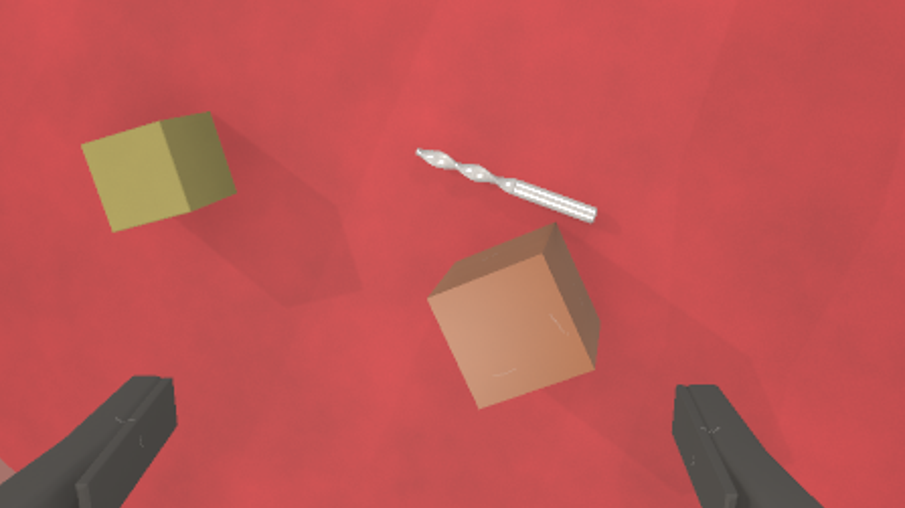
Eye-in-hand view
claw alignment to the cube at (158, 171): 11.2 centimetres to the left / 0.1 centimetres up.
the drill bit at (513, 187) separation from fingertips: 16.9 centimetres.
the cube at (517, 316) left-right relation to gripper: Right.
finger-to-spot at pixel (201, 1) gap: 23.4 centimetres.
